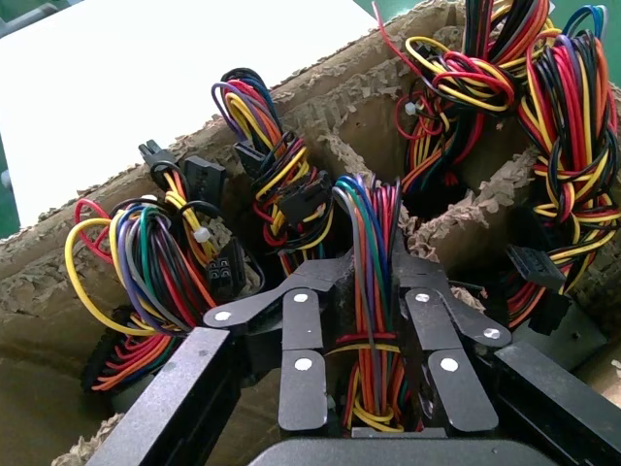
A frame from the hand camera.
Tell me whether the spot at <49, 166> is closer to the camera than the spot at <255, 208>.
Answer:
No
depth of the spot at <477, 432>
Answer in centimeters. Just the number.
Answer:
7.0
Does the spot at <112, 45> or the spot at <258, 312> sit farther from the camera?
Answer:
spot at <112, 45>
